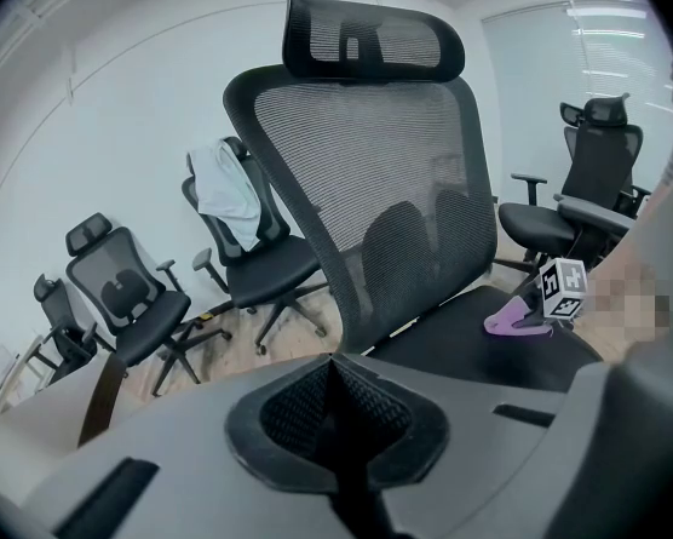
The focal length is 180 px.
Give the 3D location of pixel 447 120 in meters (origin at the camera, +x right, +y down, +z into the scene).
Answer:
(0.230, -0.302, 0.279)

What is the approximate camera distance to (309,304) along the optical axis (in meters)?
1.189

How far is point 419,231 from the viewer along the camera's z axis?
308mm

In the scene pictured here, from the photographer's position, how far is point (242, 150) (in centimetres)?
88.4

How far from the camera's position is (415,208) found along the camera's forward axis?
0.297 meters

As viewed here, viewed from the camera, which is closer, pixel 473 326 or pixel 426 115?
pixel 426 115

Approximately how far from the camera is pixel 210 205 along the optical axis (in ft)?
2.693

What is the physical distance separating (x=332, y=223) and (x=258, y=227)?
3.018 feet

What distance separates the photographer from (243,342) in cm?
105.6

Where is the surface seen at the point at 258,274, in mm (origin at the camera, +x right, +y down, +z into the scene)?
(-377, 25, 840)

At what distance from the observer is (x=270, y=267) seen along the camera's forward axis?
87.1 cm

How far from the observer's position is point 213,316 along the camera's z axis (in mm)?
1305

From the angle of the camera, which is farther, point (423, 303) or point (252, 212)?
point (252, 212)

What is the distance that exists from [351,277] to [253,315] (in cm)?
117.8

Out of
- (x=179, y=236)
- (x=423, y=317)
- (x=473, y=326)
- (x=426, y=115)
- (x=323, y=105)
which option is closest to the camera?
(x=323, y=105)

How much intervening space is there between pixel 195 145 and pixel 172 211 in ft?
1.406

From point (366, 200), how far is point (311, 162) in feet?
0.320

